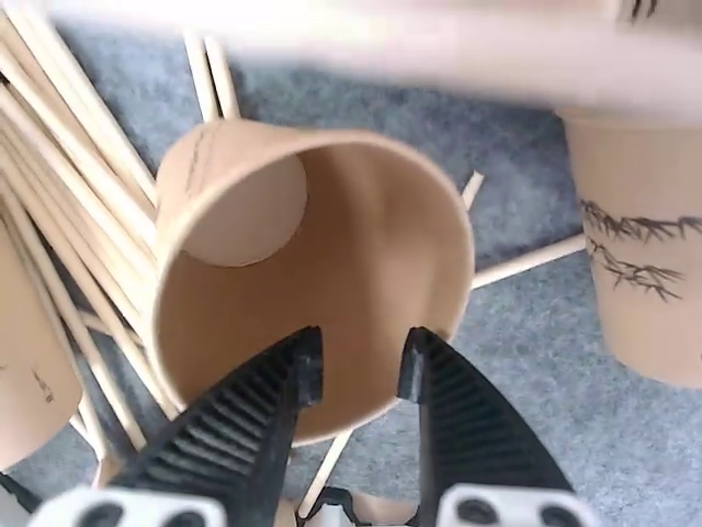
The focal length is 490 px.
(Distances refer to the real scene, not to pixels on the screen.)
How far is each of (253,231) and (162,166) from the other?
1.56 inches

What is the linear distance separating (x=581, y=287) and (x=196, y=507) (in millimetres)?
175

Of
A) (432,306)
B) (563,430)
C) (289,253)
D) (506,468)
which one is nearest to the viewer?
(506,468)

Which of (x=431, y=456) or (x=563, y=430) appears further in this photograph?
(x=563, y=430)

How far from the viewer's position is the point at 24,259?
0.19 meters

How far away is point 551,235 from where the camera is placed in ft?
0.64

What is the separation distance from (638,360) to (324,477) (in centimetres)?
15.1

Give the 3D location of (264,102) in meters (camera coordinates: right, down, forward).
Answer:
(-0.035, -0.057, 0.176)

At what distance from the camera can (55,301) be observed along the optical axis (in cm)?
20.3

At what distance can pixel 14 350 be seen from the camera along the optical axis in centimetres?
16.4

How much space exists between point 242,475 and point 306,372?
0.04 meters

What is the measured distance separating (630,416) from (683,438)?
32 mm

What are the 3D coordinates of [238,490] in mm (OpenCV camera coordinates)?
(-20, 37, 81)

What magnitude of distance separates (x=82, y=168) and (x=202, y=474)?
0.14 metres

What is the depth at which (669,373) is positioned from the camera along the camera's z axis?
163 millimetres

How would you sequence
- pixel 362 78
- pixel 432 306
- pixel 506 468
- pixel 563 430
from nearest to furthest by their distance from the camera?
pixel 506 468 → pixel 432 306 → pixel 362 78 → pixel 563 430

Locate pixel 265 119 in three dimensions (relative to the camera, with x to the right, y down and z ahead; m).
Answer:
(-0.035, -0.052, 0.178)

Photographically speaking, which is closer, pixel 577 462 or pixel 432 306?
pixel 432 306

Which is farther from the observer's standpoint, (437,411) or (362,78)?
(362,78)

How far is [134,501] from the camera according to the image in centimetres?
7.5

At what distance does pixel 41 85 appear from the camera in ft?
0.57

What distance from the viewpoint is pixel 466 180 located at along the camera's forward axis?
7.35 inches

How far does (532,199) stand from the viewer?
189 millimetres
